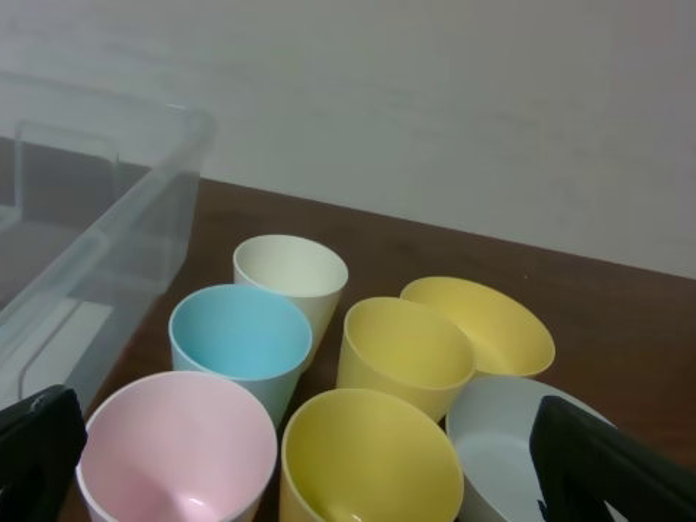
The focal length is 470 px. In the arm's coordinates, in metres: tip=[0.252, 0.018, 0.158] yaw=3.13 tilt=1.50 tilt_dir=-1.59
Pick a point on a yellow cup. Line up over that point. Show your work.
Yellow cup: pixel (370, 461)
Spot straight below the gripper: below the image
Offset right in the image ≈ 0.050 m
Offset up in the image ≈ 0.095 m
Image right, in the arm's axes = (cos(yaw), sin(yaw)) = (cos(3.13), sin(3.13)) = (-1.000, 0.012)
Image up, in the arm's axes = (-sin(yaw), cos(yaw)) = (-0.012, -1.000)
Move = offset right × image right + offset up × image up = 0.050 × (-1.000, 0.012) + 0.095 × (-0.012, -1.000) = (-0.051, -0.094) m
Target = tip + move = (0.252, 0.018) + (-0.051, -0.094) = (0.201, -0.076) m
Distance to move = √((-0.051)² + (-0.094)²) = 0.107 m
Lined up already (within 0.02 m)? 0.107 ≥ 0.02, so no
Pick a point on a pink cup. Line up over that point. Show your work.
Pink cup: pixel (177, 463)
Spot straight below the gripper: below the image
Offset right in the image ≈ -0.047 m
Offset up in the image ≈ 0.091 m
Image right, in the arm's axes = (cos(yaw), sin(yaw)) = (cos(3.13), sin(3.13)) = (-1.000, 0.012)
Image up, in the arm's axes = (-sin(yaw), cos(yaw)) = (-0.012, -1.000)
Move = offset right × image right + offset up × image up = -0.047 × (-1.000, 0.012) + 0.091 × (-0.012, -1.000) = (0.046, -0.092) m
Target = tip + move = (0.252, 0.018) + (0.046, -0.092) = (0.298, -0.074) m
Distance to move = √(0.046² + (-0.092)²) = 0.103 m
Lined up already (within 0.02 m)? 0.103 ≥ 0.02, so no
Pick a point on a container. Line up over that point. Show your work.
Container: pixel (19, 176)
Spot straight below the gripper: below the image
Offset right in the image ≈ -0.256 m
Offset up in the image ≈ 0.349 m
Image right, in the arm's axes = (cos(yaw), sin(yaw)) = (cos(3.13), sin(3.13)) = (-1.000, 0.012)
Image up, in the arm's axes = (-sin(yaw), cos(yaw)) = (-0.012, -1.000)
Move = offset right × image right + offset up × image up = -0.256 × (-1.000, 0.012) + 0.349 × (-0.012, -1.000) = (0.252, -0.352) m
Target = tip + move = (0.252, 0.018) + (0.252, -0.352) = (0.504, -0.334) m
Distance to move = √(0.252² + (-0.352)²) = 0.433 m
Lined up already (within 0.02 m)? 0.433 ≥ 0.02, so no
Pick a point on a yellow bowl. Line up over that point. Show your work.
Yellow bowl: pixel (509, 335)
Spot straight below the gripper: below the image
Offset right in the image ≈ 0.192 m
Offset up in the image ≈ 0.250 m
Image right, in the arm's axes = (cos(yaw), sin(yaw)) = (cos(3.13), sin(3.13)) = (-1.000, 0.012)
Image up, in the arm's axes = (-sin(yaw), cos(yaw)) = (-0.012, -1.000)
Move = offset right × image right + offset up × image up = 0.192 × (-1.000, 0.012) + 0.250 × (-0.012, -1.000) = (-0.195, -0.248) m
Target = tip + move = (0.252, 0.018) + (-0.195, -0.248) = (0.057, -0.230) m
Distance to move = √((-0.195)² + (-0.248)²) = 0.315 m
Lined up already (within 0.02 m)? 0.315 ≥ 0.02, so no
